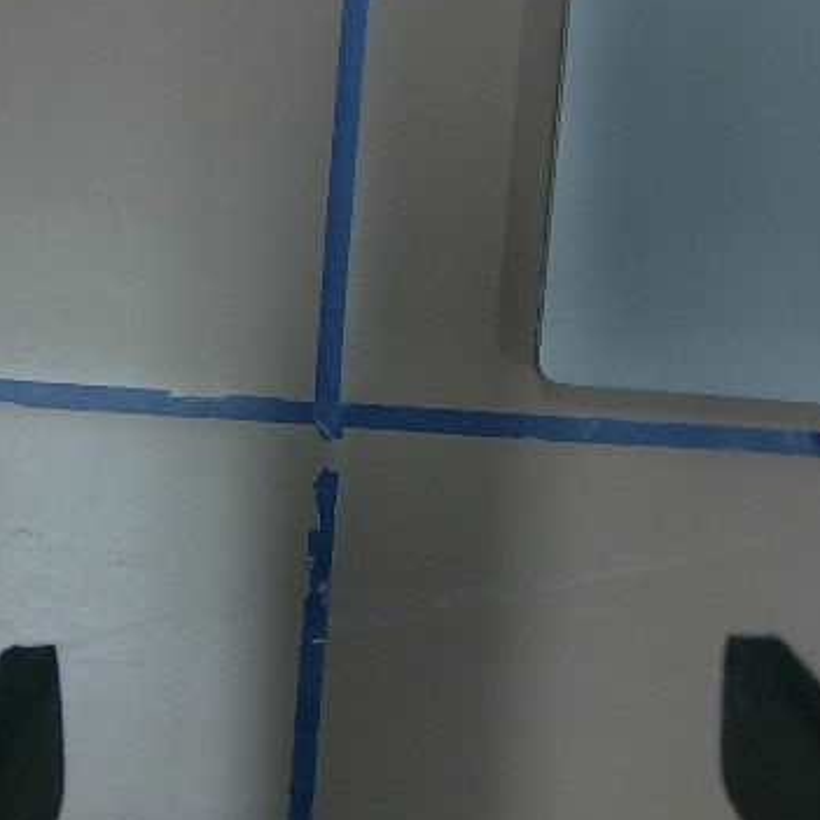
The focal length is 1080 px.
How far would the fingers have to move in a straight line to touch the notebook?
around 33cm
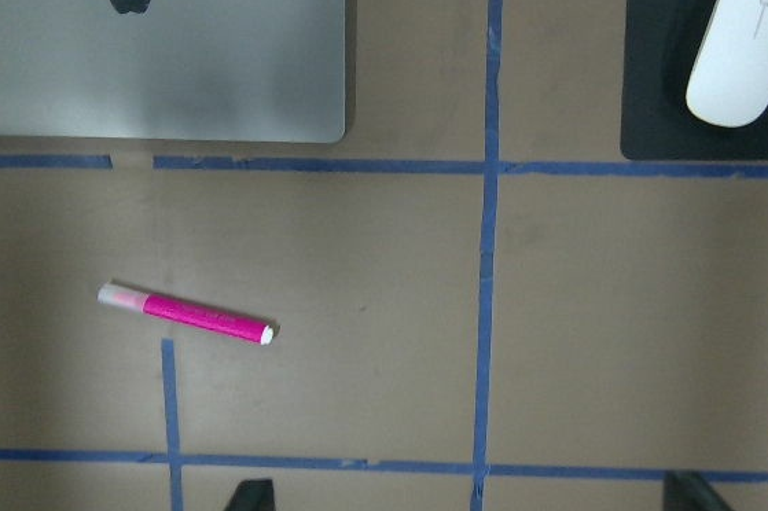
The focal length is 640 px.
How far would the fingers have to move in a straight line to touch the notebook?
around 42cm
